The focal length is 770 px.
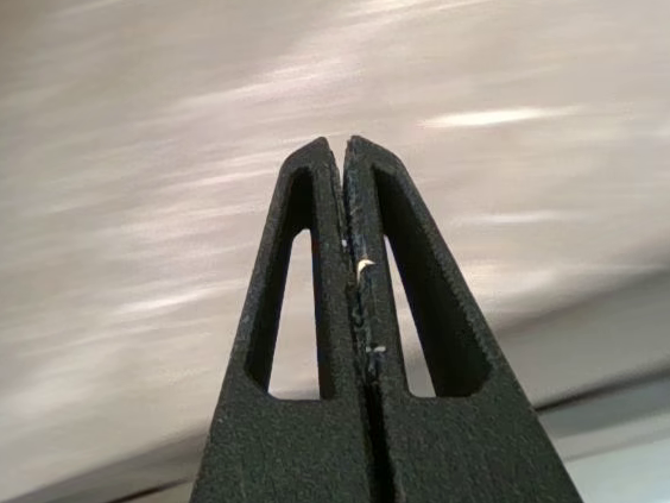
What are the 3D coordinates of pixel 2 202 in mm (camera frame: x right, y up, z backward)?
(-307, 45, -680)

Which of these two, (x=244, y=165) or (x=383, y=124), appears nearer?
(x=383, y=124)

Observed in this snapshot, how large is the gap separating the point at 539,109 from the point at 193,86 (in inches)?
10.92

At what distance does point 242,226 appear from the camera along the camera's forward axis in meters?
0.486

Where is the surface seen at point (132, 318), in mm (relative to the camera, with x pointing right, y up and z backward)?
(-143, -46, -528)

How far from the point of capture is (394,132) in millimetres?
436

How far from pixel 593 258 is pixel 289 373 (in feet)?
0.546

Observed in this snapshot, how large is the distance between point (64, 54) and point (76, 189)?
0.159 meters

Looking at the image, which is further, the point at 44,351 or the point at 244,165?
the point at 44,351

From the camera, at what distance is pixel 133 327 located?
1.717ft

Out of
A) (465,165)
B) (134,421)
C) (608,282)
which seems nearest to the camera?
(608,282)

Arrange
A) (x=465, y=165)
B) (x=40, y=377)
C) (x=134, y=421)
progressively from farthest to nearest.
(x=40, y=377)
(x=134, y=421)
(x=465, y=165)

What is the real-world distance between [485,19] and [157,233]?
0.266m

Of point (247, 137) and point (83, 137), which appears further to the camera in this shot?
point (83, 137)

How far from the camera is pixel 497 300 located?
36.9 cm

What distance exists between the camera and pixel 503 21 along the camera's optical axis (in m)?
0.411

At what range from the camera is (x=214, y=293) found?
0.487m

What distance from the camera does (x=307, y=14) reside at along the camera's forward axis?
1.663 ft

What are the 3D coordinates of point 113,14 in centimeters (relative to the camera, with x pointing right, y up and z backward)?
(-20.1, 21.2, -66.1)

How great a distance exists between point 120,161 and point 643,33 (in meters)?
0.387

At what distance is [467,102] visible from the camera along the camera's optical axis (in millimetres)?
411

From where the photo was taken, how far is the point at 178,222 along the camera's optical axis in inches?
20.71
